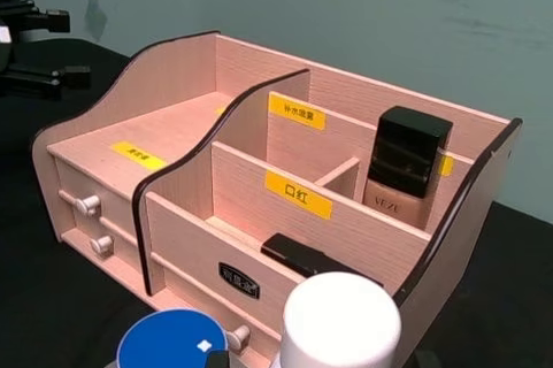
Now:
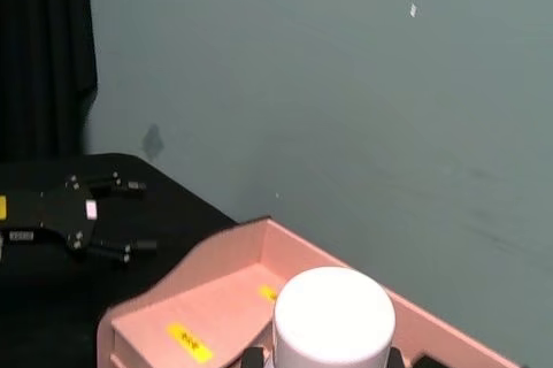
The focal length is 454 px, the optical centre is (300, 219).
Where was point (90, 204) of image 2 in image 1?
[1, 29]
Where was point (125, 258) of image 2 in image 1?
[54, 82]
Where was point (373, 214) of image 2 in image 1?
[339, 33]
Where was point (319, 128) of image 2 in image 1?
out of view
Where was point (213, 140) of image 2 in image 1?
out of view
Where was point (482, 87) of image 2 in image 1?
out of view
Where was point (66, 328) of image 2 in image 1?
[16, 188]
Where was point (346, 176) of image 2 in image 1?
out of view
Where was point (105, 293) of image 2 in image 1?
hidden
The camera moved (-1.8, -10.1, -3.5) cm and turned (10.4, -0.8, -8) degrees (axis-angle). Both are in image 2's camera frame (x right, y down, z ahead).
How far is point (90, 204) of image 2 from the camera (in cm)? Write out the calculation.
Match in image 1: (1, 29)
Lens distortion: small
With the camera's turn undone = (1, 29) rotated by (-10.4, 0.8, 8) degrees = (50, 85)
Parallax in y = 85 - 204 = -119 px
Pixels from centre = 85 - 219 = -134 px
Depth = (focal length × move down - pixels from centre × move ahead) / parallax = (454 × (-10.1) - (-134) × (-3.5)) / (-119) = (-4585.4 - 469) / (-119) = -5054.4 / (-119) = 42.5 cm
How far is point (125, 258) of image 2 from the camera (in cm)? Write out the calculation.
Match in image 1: (54, 82)
Lens distortion: small
With the camera's turn undone = (54, 82) rotated by (-10.4, 0.8, 8) degrees = (87, 138)
Parallax in y = 138 - 258 = -120 px
Pixels from centre = 138 - 219 = -81 px
Depth = (focal length × move down - pixels from centre × move ahead) / parallax = (454 × (-10.1) - (-81) × (-3.5)) / (-120) = (-4585.4 - 283.5) / (-120) = -4868.9 / (-120) = 40.6 cm
